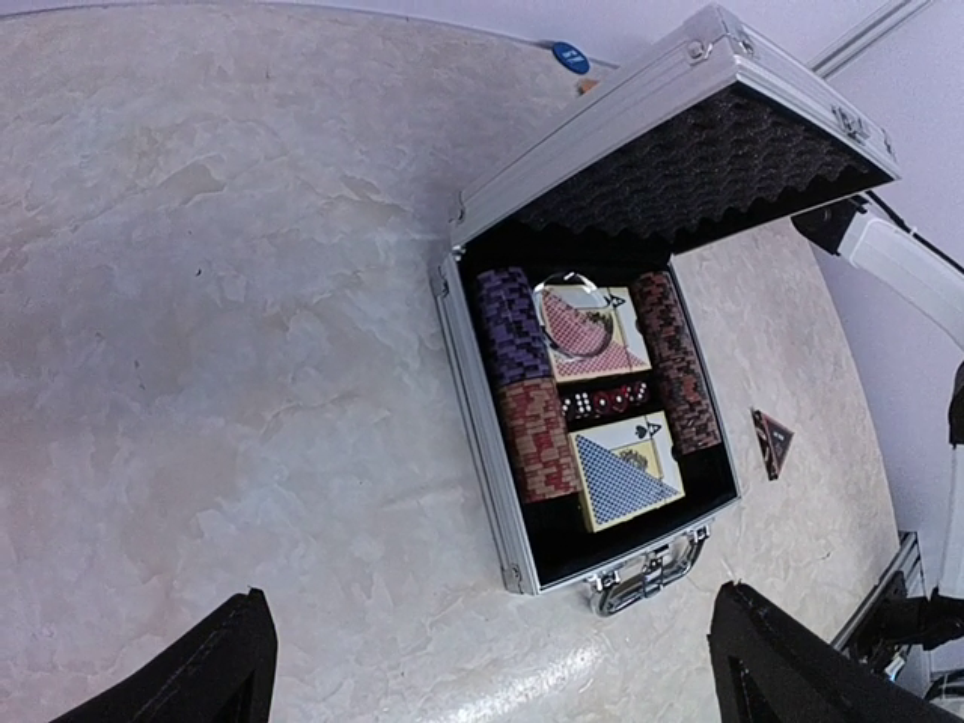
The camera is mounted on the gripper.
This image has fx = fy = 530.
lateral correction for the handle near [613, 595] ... right
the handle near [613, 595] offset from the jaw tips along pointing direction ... 16 centimeters
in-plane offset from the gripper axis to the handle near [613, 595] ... right 9 centimeters, down 19 centimeters
